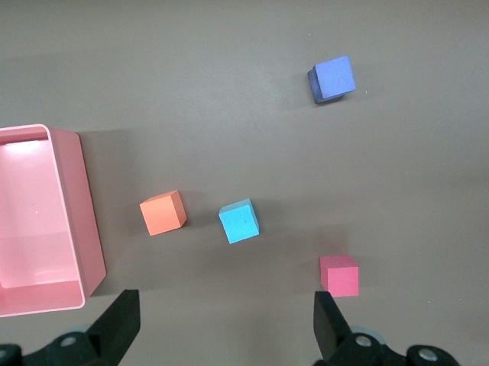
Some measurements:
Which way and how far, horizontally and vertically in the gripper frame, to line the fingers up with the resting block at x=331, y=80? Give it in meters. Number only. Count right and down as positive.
[0.153, -0.211]
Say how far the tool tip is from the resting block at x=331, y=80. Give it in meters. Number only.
0.438
